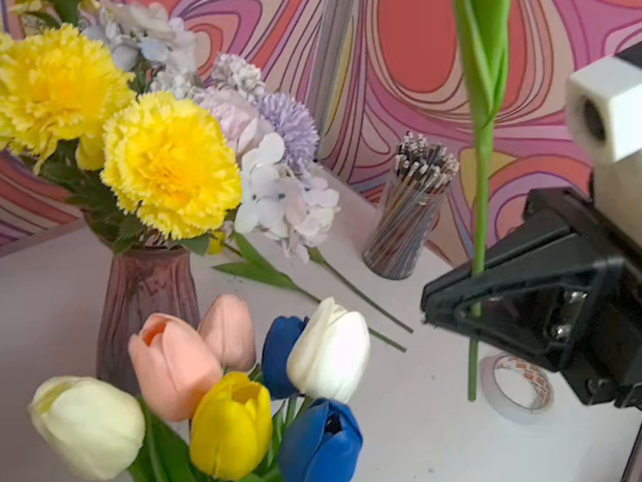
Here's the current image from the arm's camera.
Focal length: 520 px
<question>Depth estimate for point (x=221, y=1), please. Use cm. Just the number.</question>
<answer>75</answer>
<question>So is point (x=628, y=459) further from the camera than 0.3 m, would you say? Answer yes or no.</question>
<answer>yes</answer>
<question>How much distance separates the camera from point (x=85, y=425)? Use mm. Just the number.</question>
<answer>199</answer>
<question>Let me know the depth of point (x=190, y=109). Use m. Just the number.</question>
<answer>0.29</answer>
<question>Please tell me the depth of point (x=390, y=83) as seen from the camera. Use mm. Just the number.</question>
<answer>878</answer>
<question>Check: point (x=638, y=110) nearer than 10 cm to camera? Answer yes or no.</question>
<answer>no</answer>
